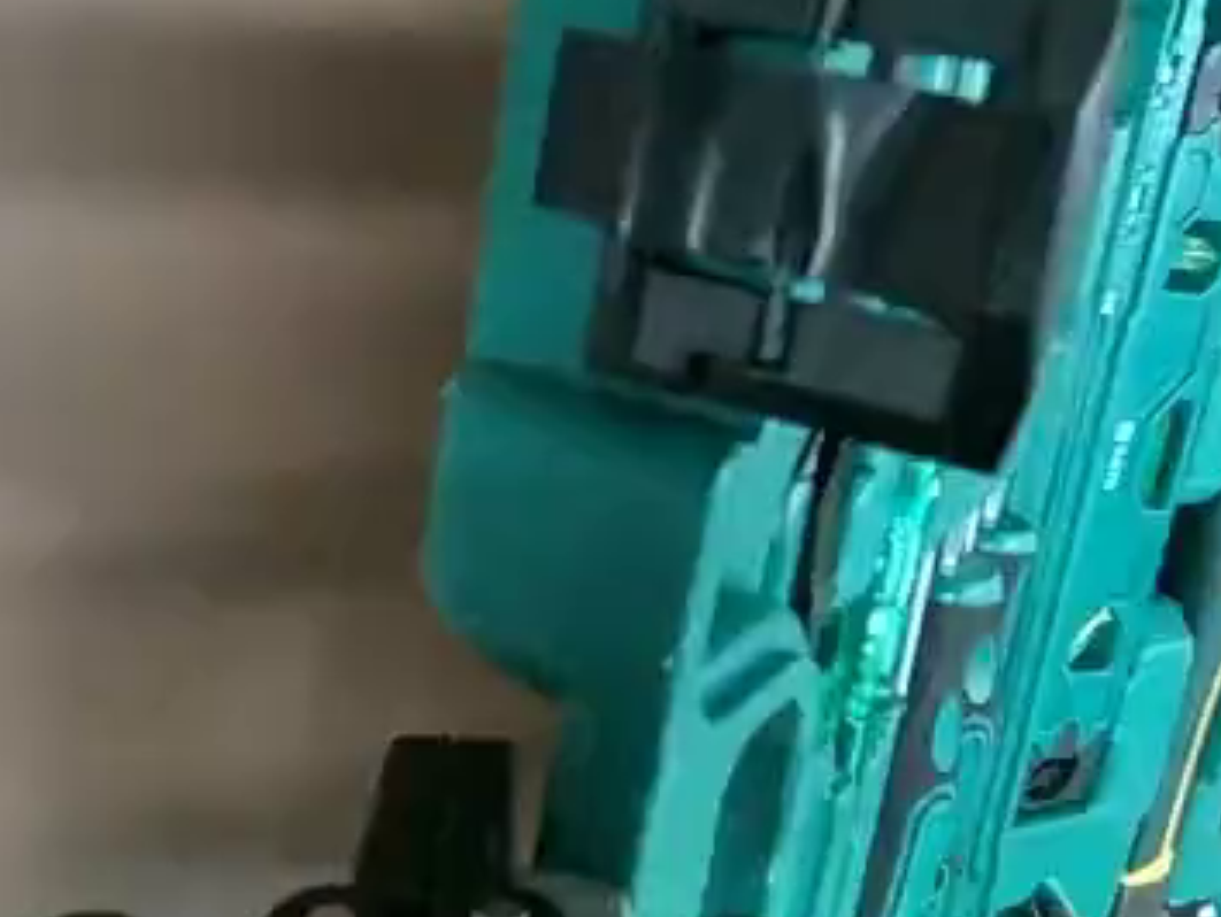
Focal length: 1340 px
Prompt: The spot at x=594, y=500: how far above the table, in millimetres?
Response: 133

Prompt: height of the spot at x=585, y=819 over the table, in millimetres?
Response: 148

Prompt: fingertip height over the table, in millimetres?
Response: 132

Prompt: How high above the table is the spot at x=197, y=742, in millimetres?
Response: 0

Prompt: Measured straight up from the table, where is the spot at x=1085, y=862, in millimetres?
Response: 27

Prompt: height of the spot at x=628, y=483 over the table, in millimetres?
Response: 136

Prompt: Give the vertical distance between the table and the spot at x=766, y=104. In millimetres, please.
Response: 141

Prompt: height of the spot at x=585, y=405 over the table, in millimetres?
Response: 126

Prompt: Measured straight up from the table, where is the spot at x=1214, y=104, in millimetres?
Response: 20

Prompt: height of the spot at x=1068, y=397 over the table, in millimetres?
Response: 31

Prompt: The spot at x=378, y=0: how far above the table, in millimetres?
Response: 0

